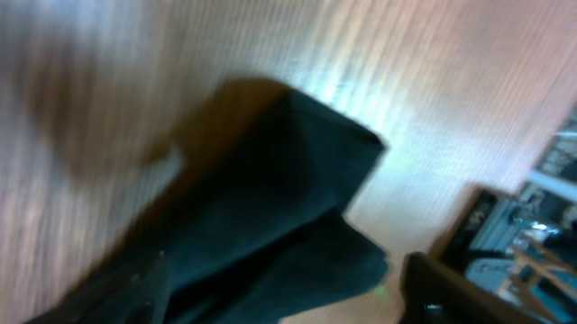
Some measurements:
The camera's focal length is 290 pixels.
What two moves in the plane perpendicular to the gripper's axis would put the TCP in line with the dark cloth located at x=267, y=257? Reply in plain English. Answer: Move the gripper 1.1 cm left and 4.9 cm down.
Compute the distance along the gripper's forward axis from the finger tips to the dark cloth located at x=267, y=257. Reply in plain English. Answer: Something like 5.7 cm.
